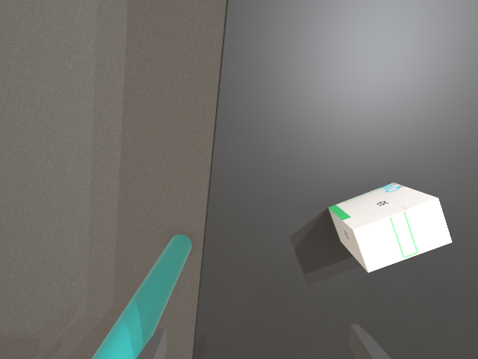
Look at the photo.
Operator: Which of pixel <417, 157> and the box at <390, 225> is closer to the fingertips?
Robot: box at <390, 225>
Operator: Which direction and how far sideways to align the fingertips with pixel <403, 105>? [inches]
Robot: 6.3 right
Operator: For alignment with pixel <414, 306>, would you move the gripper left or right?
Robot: right
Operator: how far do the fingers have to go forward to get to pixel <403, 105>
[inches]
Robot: 6.9
